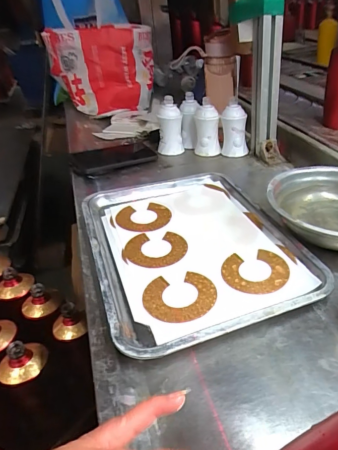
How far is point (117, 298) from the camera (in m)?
0.471
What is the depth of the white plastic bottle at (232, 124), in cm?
75.4
